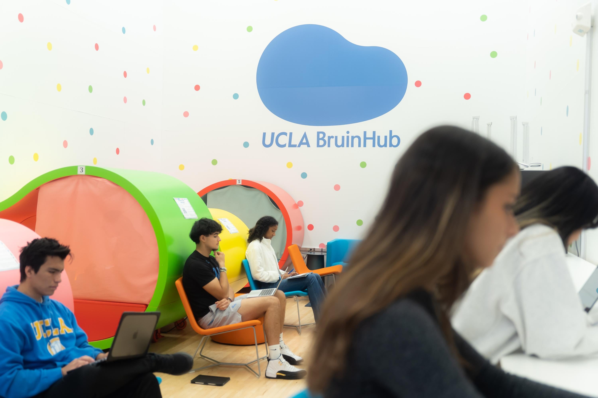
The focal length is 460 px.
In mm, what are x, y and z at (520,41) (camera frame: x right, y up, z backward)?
(2968, 2115, -6121)

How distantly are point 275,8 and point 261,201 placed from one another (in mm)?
2957

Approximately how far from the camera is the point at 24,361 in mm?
2219

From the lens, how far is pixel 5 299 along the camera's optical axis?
7.41 ft

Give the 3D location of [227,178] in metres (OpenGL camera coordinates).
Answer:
(-1.10, 0.31, -7.03)

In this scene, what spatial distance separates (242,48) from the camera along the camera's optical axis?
6.98m

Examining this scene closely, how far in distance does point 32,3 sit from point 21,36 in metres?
0.42

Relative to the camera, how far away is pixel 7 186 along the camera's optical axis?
4.39 metres

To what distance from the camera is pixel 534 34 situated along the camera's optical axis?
5441 mm

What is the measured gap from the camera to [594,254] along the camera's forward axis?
2.98 meters

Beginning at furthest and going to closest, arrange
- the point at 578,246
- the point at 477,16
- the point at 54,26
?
the point at 477,16 > the point at 54,26 > the point at 578,246

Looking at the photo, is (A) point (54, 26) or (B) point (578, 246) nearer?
(B) point (578, 246)

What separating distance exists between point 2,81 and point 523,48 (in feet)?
20.1

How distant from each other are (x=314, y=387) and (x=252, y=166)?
248 inches

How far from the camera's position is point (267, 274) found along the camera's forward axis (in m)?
4.67

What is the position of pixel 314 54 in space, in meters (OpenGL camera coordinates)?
(0.23, 2.15, -6.78)

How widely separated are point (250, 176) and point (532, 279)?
5.80m

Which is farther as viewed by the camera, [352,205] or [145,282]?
[352,205]

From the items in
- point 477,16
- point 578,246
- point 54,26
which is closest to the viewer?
point 578,246

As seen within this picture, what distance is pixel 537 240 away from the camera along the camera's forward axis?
4.73 feet

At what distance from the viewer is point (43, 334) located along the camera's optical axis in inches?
90.7

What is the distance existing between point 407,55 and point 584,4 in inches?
142
